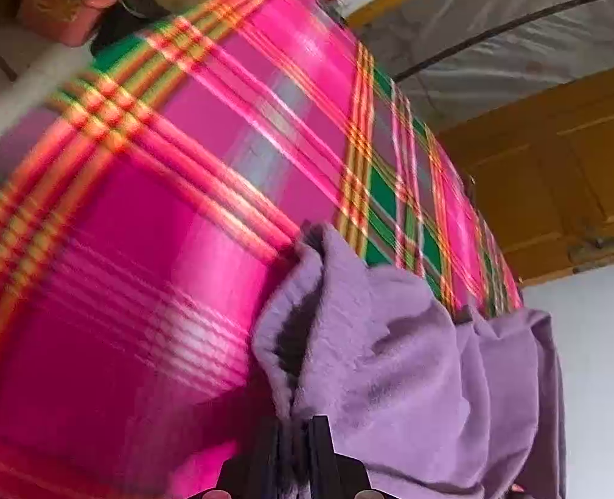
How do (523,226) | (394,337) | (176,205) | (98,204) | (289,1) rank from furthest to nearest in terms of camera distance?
1. (523,226)
2. (289,1)
3. (394,337)
4. (176,205)
5. (98,204)

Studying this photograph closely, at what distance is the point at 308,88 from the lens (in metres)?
0.254

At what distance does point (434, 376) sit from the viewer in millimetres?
190

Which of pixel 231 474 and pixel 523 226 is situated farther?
pixel 523 226

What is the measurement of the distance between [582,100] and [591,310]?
0.960 m

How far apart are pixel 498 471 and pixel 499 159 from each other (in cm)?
148.0

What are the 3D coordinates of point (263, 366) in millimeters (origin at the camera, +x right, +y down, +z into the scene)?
(-17, 44, 137)

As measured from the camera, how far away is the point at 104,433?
8.8 cm

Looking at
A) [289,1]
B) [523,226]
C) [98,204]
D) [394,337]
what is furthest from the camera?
[523,226]

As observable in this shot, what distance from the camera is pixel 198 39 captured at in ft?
0.606

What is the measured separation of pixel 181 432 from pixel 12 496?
60 millimetres

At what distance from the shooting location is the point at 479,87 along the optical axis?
1.584 metres

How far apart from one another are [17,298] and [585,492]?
1325mm

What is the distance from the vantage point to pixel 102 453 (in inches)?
3.36

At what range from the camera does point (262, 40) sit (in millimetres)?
235

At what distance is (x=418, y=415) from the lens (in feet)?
0.594

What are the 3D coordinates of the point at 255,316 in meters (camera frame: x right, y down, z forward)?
(-0.021, 0.027, 0.149)

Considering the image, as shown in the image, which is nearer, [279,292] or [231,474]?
[231,474]

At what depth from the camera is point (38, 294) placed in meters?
0.090

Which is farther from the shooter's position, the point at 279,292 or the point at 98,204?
the point at 279,292

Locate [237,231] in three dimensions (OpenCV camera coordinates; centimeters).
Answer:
(-2.9, -0.8, 15.7)

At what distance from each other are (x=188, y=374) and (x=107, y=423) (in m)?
0.034

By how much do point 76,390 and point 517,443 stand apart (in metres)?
0.325
